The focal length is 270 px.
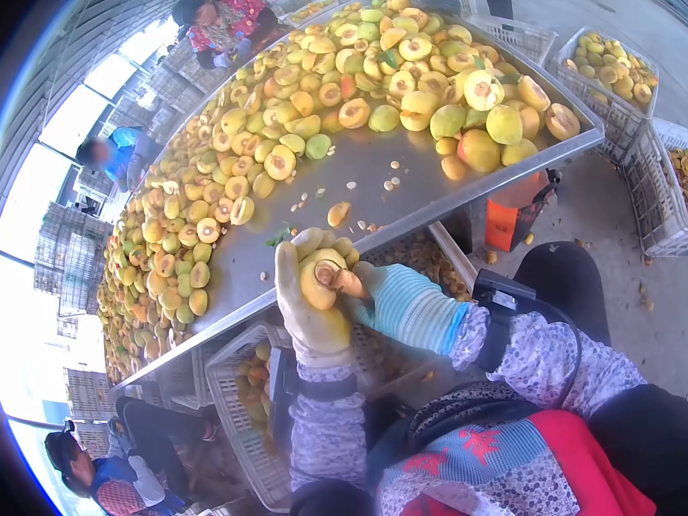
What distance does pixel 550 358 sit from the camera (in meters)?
0.181

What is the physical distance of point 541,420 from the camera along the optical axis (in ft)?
0.525

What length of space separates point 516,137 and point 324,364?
38.5 cm

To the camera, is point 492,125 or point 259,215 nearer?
point 492,125

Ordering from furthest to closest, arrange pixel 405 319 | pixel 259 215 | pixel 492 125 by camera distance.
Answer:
pixel 259 215
pixel 492 125
pixel 405 319

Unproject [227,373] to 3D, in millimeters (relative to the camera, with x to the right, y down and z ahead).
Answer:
(-414, 389, 791)

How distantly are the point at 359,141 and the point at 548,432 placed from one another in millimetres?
531

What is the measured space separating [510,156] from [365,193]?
0.796 feet

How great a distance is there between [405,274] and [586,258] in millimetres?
229

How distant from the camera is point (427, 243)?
75.3cm

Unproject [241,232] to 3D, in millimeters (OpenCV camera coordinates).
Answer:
(-235, -59, 574)

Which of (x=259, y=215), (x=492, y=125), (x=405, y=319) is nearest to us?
(x=405, y=319)

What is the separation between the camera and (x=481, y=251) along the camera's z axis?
2.212 ft

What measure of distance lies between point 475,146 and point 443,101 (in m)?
0.138

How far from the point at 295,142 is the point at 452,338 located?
0.457 m

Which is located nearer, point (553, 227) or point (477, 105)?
point (477, 105)

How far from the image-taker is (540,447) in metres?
0.131

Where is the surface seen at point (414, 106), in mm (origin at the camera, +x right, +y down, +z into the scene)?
(110, -259, 385)

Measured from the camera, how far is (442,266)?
2.288 feet

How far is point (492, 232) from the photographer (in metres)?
0.588

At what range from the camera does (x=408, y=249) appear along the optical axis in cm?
78.2

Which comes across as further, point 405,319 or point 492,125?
point 492,125

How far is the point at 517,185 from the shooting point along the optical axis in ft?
1.871
